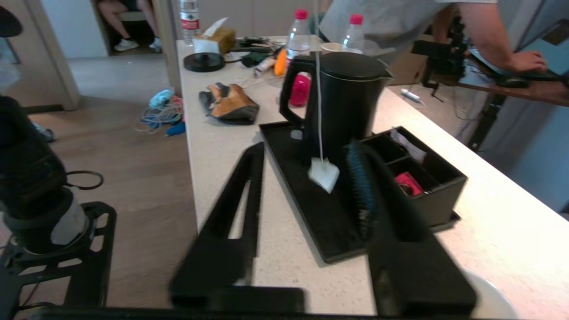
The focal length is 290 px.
Farther one, pixel (162, 160) or the tag seen at (324, 174)? -> pixel (162, 160)
Is pixel (506, 249) less than 0.25 m out from the lens? Write 1 for yes and 0 for no. -> 0
The black kettle seen at (346, 102) closer than pixel (196, 146)? Write 1 for yes and 0 for no. -> 1
Given pixel (158, 128) and pixel (144, 242), return the one farther from the camera. -> pixel (158, 128)
Is pixel (485, 148) nearer to the point the photo was taken from than pixel (38, 17)? Write 1 for yes and 0 for no. -> 1
